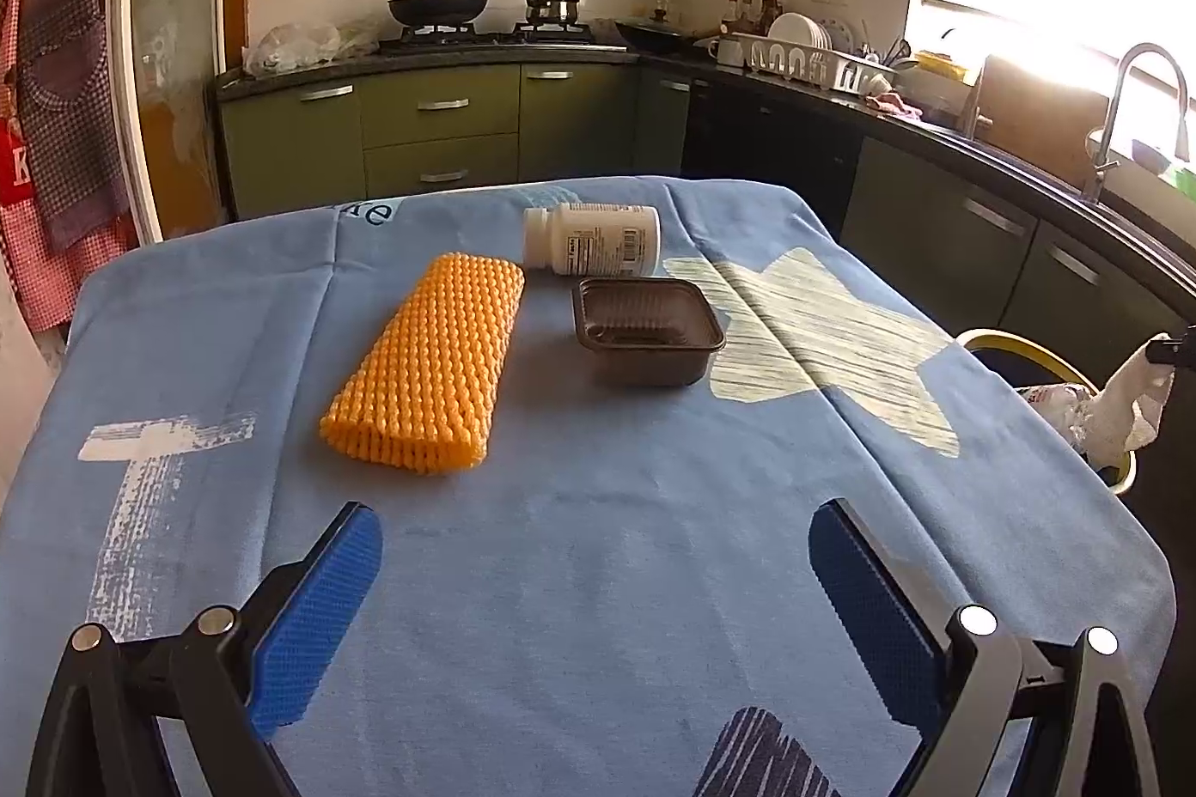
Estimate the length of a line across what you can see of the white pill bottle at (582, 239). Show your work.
True span ≈ 8.2 cm
Endpoints: (524, 238), (660, 242)
Apparent span = √((660 - 524)² + (242 - 238)²) = 136 px
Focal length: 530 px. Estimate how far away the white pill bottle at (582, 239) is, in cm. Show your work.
Distance from the camera = focal length · true span / apparent span = 530 · 8.2 / 136 = 32.0 cm
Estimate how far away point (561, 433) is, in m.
0.224
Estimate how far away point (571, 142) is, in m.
1.543
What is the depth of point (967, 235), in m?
0.720
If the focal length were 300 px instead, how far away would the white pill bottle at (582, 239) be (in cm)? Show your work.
Distance from the camera = focal length · true span / apparent span = 300 · 8.2 / 136 = 18.1 cm
